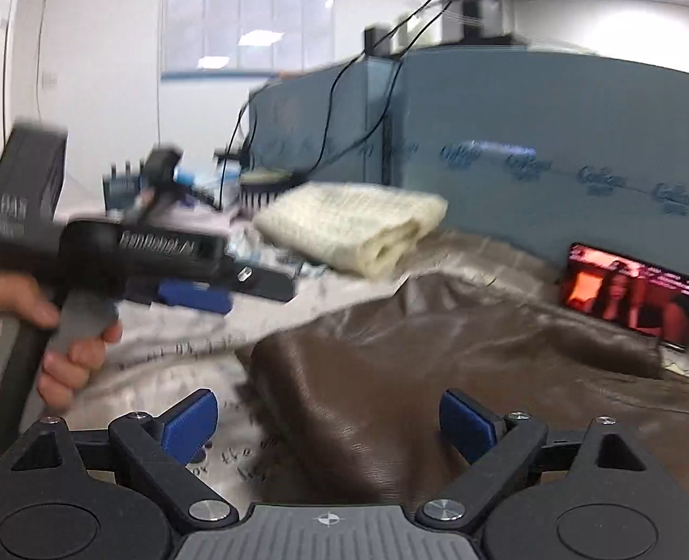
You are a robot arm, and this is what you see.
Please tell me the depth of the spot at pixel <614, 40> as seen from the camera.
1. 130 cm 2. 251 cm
2

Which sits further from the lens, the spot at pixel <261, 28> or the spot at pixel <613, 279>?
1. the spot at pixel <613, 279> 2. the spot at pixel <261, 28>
2

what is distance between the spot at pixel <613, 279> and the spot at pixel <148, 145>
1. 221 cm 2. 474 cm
1

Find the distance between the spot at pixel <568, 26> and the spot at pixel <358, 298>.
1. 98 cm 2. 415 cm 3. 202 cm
2

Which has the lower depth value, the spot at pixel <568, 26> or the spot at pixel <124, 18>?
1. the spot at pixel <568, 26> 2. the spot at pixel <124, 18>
2

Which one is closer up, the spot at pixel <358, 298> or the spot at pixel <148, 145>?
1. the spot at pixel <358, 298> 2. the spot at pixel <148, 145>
1

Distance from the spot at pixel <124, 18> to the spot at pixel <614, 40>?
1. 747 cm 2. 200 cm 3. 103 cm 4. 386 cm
4

